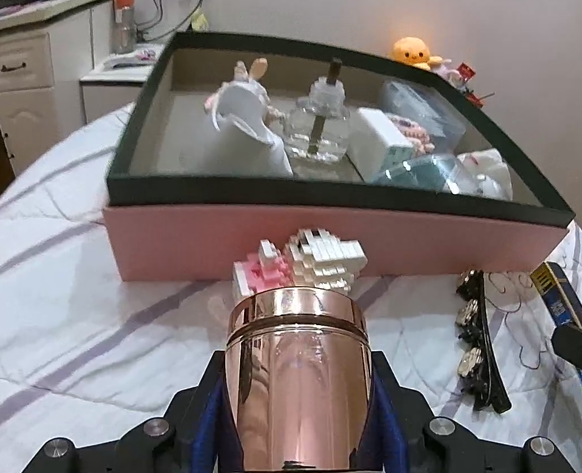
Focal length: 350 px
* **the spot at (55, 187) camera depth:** 183 millimetres
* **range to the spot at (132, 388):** 116 millimetres
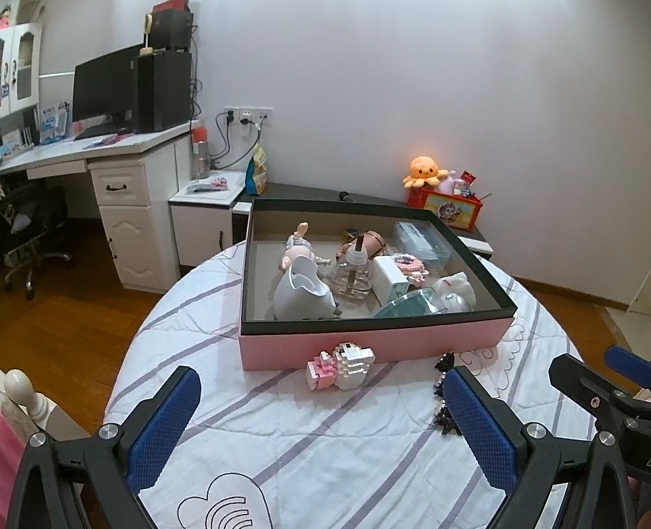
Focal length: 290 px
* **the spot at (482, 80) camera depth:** 1100 millimetres
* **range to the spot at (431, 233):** 434 millimetres
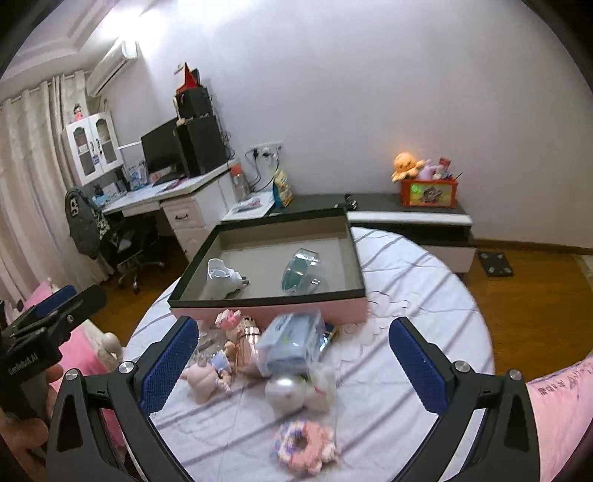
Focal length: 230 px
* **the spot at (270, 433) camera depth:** 181 millimetres
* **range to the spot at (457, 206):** 1063 millimetres
